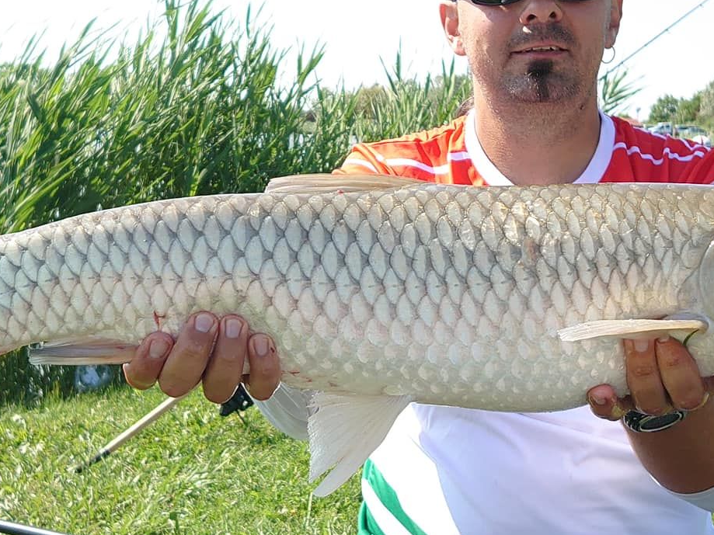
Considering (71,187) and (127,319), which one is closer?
(127,319)

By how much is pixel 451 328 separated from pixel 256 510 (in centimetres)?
231

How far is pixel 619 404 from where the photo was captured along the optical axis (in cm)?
159

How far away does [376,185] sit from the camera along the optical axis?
164cm

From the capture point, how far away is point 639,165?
2.04m

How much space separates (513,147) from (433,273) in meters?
0.57

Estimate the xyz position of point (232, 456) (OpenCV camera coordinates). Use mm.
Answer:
(-507, 764, 4286)

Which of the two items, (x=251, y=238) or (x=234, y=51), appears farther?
(x=234, y=51)

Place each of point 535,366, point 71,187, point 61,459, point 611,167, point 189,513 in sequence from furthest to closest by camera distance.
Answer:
1. point 71,187
2. point 61,459
3. point 189,513
4. point 611,167
5. point 535,366

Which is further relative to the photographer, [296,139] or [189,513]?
[296,139]

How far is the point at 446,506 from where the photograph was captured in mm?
1761

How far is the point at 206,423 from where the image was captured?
186 inches

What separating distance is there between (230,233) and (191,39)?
18.5ft

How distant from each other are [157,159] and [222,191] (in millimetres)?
807

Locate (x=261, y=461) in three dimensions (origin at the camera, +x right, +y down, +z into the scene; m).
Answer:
(-0.38, 0.77, 4.20)

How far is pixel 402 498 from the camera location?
1.84 m

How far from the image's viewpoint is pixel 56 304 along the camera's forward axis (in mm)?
1552

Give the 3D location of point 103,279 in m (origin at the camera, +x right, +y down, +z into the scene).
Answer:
(-0.38, 0.02, 1.55)

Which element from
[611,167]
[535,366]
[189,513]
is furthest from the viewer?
[189,513]

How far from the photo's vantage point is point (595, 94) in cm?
210

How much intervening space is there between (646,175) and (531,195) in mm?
515

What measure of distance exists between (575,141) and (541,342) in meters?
0.65

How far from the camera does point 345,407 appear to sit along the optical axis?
1653mm
